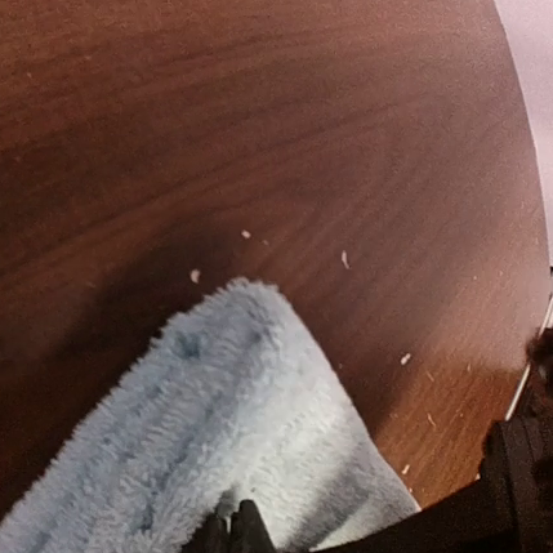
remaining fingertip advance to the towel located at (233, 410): 0.4 inches.
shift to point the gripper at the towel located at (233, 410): Right by 0.0 inches; up by 1.0 inches.
